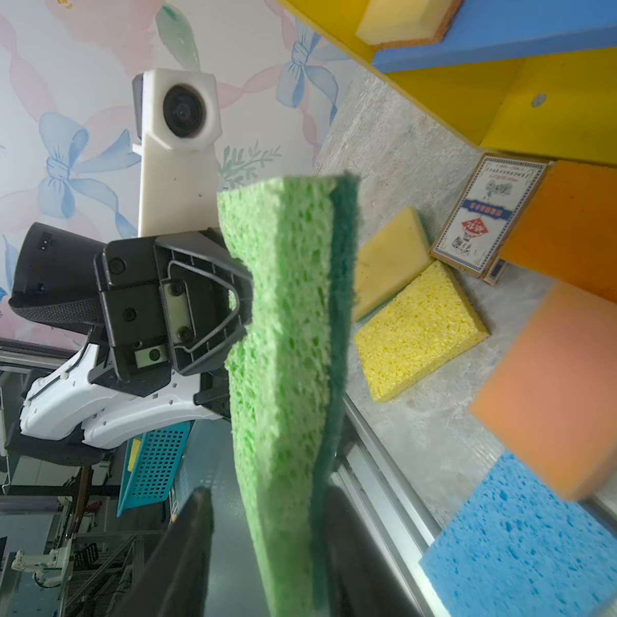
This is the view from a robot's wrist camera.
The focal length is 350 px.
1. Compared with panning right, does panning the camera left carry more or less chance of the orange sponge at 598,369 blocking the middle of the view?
less
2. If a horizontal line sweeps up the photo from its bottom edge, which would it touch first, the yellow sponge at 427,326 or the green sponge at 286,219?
the yellow sponge
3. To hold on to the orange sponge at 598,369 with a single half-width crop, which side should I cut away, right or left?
left
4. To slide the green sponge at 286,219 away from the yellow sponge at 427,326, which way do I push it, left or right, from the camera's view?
left
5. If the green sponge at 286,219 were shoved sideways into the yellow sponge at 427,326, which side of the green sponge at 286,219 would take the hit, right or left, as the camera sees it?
right
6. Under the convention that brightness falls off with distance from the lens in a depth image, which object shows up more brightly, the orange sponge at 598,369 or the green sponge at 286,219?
the green sponge
